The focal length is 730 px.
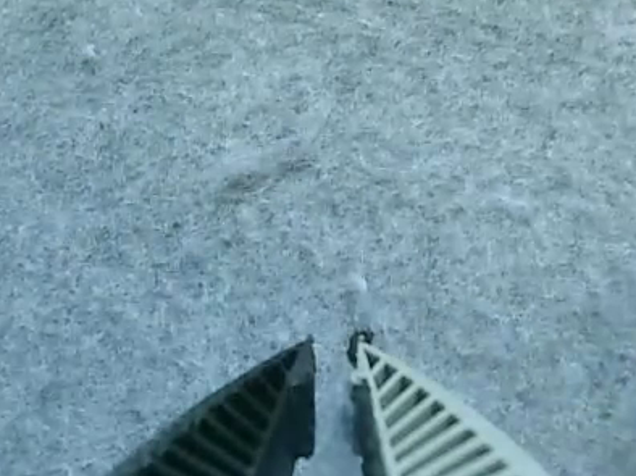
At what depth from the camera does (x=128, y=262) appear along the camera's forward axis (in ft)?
0.692

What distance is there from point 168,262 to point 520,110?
0.355ft

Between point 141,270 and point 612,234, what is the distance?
5.06 inches

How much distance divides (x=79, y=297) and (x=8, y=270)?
1.00 inches

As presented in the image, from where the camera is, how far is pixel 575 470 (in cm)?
16.8

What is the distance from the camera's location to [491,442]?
0.102 metres

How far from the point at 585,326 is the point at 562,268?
16 millimetres

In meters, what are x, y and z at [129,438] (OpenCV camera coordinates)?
(-0.049, 0.052, 0.192)

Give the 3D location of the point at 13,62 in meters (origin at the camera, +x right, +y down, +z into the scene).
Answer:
(-0.101, -0.058, 0.246)

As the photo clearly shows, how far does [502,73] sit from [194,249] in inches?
4.00

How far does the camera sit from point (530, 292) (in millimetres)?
185

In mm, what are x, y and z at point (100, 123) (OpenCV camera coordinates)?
(-68, -36, 230)

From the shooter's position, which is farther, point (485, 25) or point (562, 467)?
point (485, 25)

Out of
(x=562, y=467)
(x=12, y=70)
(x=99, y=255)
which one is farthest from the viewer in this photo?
(x=12, y=70)

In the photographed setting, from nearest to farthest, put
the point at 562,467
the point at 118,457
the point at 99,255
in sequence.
the point at 562,467, the point at 118,457, the point at 99,255

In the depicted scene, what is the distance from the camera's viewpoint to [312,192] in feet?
0.681

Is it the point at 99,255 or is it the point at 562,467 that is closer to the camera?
the point at 562,467

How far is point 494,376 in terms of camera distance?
0.589ft

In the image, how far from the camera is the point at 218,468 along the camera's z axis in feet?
0.327

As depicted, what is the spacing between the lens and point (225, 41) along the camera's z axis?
0.233 m

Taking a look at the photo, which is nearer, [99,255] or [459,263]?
[459,263]

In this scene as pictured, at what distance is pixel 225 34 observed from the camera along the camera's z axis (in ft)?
0.765

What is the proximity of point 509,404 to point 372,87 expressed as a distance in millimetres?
98
